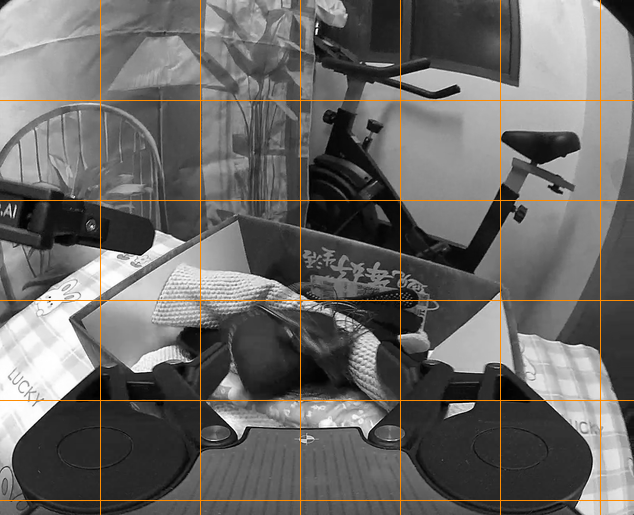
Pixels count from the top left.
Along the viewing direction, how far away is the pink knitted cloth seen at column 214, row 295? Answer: 241 mm.
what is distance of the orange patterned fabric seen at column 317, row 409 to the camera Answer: 159 mm.
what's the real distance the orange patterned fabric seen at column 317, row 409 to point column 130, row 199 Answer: 601 mm.
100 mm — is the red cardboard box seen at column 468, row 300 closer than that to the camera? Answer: No.
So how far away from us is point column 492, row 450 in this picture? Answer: 44 mm.
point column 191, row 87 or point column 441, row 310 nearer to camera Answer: Point column 441, row 310.
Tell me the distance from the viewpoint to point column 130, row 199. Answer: 551 mm.
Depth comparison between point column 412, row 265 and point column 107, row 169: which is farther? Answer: Point column 107, row 169.
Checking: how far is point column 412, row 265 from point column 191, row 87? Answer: 611 mm.
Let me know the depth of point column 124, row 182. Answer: 521 mm.
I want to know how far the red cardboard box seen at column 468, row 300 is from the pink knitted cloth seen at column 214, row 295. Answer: 239 mm.
